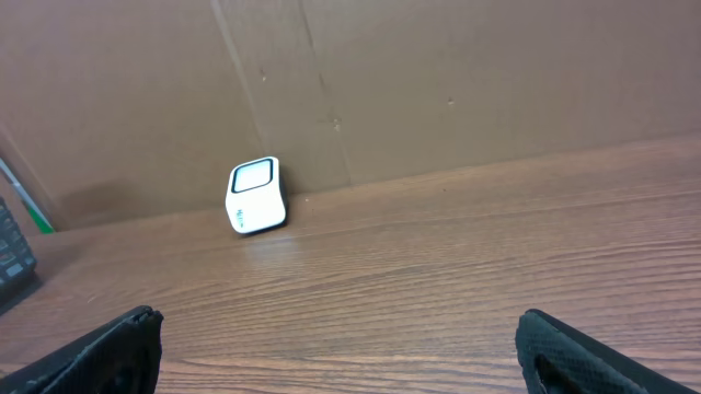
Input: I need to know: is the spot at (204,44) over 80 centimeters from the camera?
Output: no
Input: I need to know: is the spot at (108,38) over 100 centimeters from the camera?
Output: no
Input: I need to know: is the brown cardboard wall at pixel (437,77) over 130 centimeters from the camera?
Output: no
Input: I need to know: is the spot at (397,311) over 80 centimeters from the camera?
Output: no
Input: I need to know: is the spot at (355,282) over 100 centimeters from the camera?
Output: no
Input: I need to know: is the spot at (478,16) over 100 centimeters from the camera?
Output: no
